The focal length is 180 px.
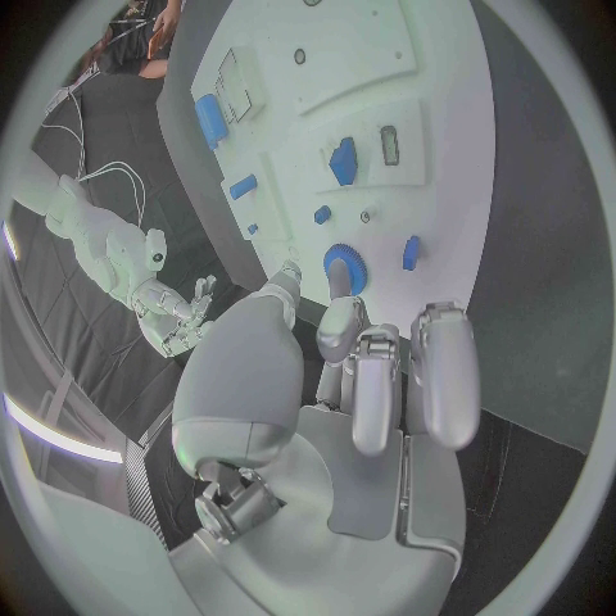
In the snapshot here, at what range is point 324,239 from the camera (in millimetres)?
217

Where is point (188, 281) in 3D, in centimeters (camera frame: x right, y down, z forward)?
(-68.9, -12.9, 83.6)

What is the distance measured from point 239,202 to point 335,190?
0.621 ft

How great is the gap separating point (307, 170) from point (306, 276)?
0.490ft

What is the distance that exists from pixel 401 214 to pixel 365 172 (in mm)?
43

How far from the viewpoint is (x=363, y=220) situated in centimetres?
14.8

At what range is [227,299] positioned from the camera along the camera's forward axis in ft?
3.403

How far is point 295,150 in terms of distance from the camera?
16.1cm

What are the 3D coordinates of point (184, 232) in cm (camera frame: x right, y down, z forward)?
(-70.1, -34.4, 78.4)

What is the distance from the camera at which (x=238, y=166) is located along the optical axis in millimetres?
235

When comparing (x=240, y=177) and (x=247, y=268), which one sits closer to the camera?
(x=240, y=177)

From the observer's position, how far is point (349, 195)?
0.157 m

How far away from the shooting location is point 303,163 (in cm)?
16.3

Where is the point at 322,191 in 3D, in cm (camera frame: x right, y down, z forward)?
(1.3, -10.4, 17.4)

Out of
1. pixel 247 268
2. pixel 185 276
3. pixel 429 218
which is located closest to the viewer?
pixel 429 218

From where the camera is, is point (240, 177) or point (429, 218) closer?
point (429, 218)

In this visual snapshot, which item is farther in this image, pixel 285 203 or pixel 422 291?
pixel 285 203

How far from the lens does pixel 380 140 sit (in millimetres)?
102

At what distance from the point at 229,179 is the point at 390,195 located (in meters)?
0.262

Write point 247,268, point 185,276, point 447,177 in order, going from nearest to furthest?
1. point 447,177
2. point 247,268
3. point 185,276

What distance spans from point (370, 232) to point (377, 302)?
0.076 meters

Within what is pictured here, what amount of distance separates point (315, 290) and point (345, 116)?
8.48 inches

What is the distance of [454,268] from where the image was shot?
0.123 metres
